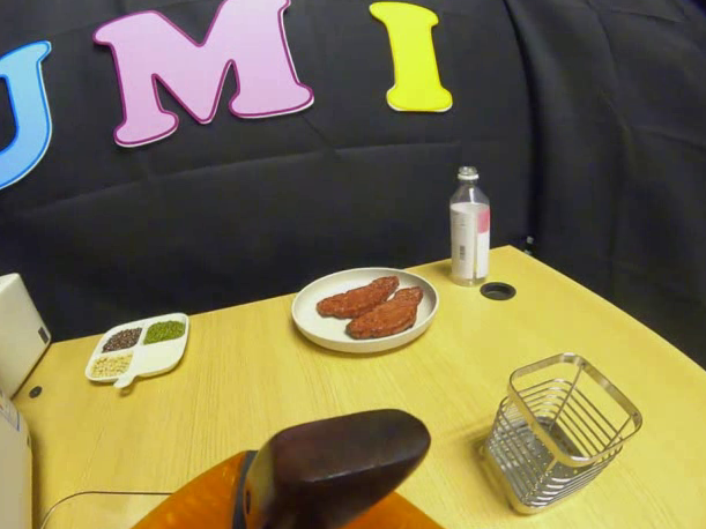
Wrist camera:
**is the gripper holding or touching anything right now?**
no, it doesn't look like the gripper is holding anything.

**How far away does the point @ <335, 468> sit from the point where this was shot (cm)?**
Around 6.0 cm

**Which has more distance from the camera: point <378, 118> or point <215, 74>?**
Point <378, 118>

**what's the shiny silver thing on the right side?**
it's a small metal wire basket.

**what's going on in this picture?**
a gripper is over a light wooden table that has a plate of reddish-brown food, a divided dish of grains or seeds, a bottle and a metal wire basket on it, with big colorful letters on a dark curtain behind.

